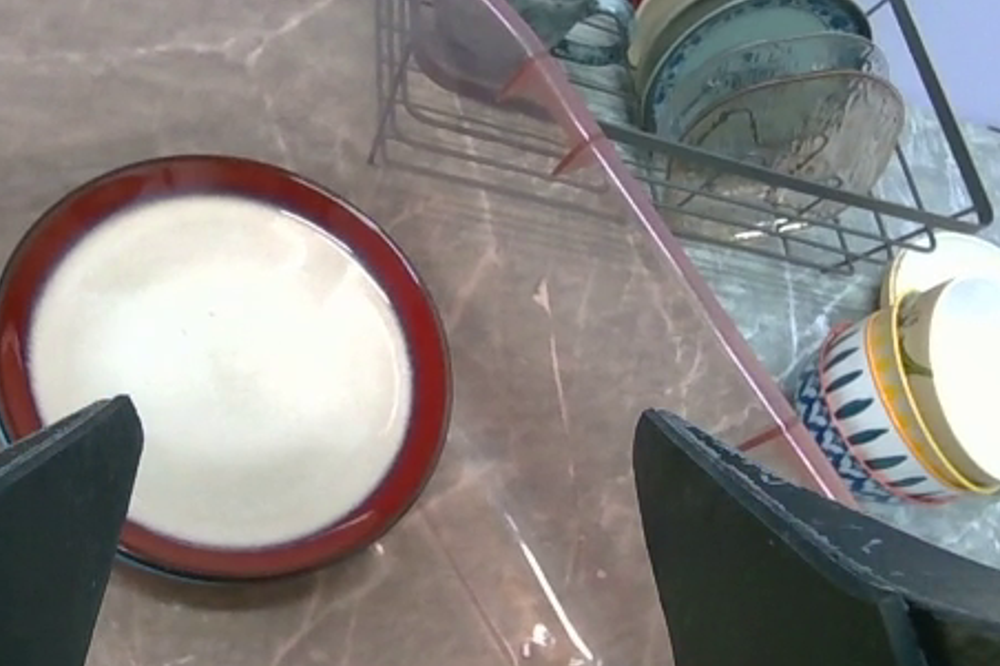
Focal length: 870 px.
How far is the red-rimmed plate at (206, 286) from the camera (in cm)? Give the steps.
Real span ≈ 20.1 cm
Edges: (57, 203), (390, 524)
Span in the image = √((390 − 57)² + (524 − 203)²) = 463 px
Distance = focal length × real span ÷ span in the image = 870 × 20.1 ÷ 463 = 37.8 cm
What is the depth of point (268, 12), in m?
0.392
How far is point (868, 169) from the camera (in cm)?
55.6
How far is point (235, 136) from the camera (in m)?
0.476
